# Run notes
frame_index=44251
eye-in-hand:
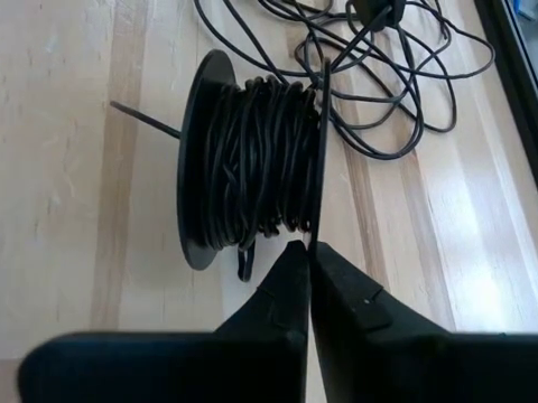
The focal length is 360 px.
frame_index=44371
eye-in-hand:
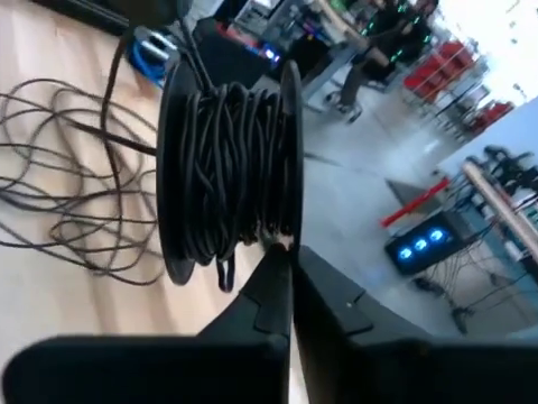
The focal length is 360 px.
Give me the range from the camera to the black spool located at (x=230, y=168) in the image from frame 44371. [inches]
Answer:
About 4.1 in
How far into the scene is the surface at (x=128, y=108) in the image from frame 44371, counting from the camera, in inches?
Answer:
About 15.7 in
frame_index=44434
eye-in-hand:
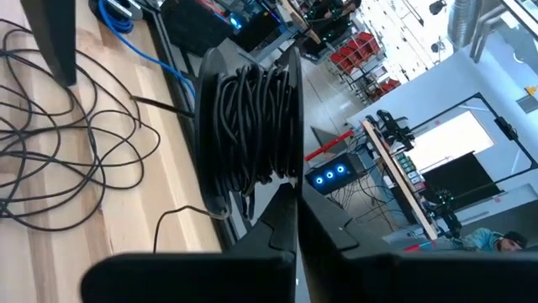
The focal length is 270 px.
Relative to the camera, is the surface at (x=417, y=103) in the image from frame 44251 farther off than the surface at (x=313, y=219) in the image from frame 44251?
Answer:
Yes
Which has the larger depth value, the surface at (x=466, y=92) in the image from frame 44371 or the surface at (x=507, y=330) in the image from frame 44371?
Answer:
The surface at (x=466, y=92) in the image from frame 44371
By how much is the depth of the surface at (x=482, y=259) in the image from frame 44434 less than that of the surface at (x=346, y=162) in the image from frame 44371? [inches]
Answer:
122.7 in
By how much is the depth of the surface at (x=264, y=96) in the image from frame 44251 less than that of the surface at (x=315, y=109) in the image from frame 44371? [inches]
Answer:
132.5 in
